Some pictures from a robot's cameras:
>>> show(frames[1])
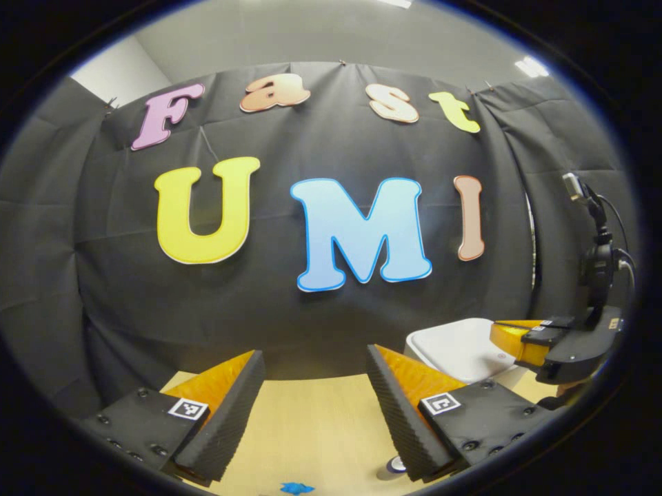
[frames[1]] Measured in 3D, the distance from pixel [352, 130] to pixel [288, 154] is 23.2 cm.
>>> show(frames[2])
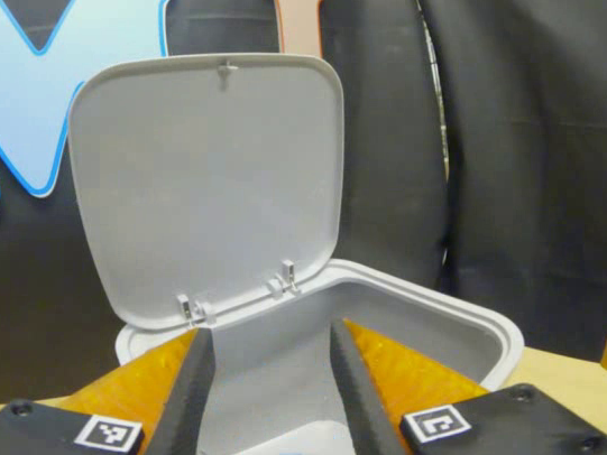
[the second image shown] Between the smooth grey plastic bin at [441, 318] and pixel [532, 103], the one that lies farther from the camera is pixel [532, 103].
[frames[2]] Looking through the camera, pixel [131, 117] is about 18.0 cm away.
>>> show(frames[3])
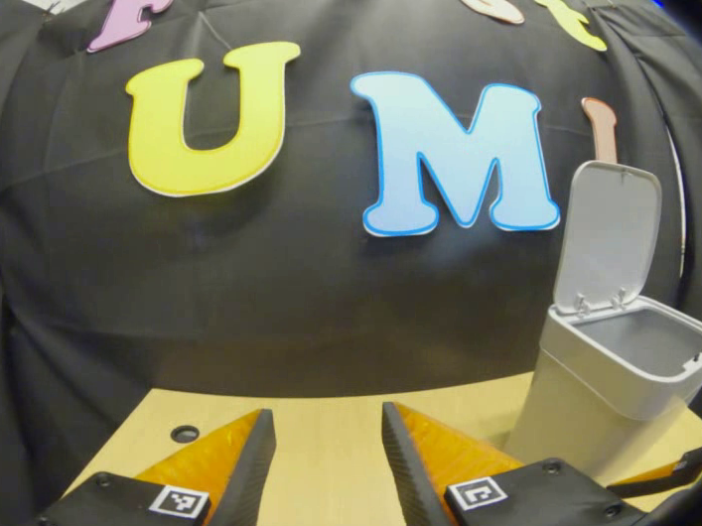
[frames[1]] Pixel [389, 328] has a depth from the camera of 59.3 cm.
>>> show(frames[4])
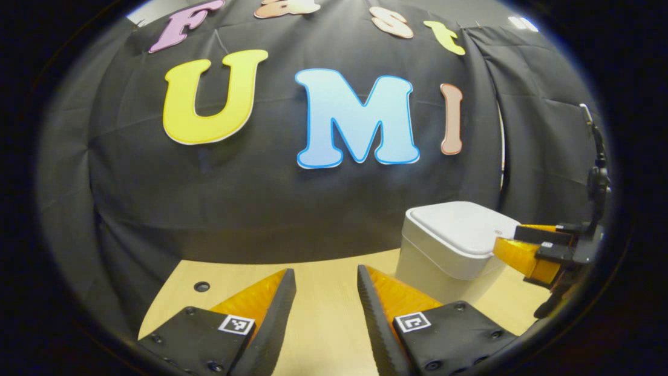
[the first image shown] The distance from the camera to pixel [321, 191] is 58.4 cm.
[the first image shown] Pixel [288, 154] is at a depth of 59.2 cm.
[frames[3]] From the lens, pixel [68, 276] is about 50.9 cm away.
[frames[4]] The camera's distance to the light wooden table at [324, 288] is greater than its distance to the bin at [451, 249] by 25.6 cm.
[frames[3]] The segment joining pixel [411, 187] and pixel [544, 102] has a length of 40.9 cm.
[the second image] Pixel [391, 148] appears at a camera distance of 69.1 cm.
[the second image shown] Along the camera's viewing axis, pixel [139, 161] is 19.5 cm out.
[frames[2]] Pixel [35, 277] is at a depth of 34.8 cm.
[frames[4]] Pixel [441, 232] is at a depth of 28.5 cm.
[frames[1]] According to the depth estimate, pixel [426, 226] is 63.2 cm from the camera.
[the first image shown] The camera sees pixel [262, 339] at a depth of 55.4 cm.
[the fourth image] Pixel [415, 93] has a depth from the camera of 56.7 cm.
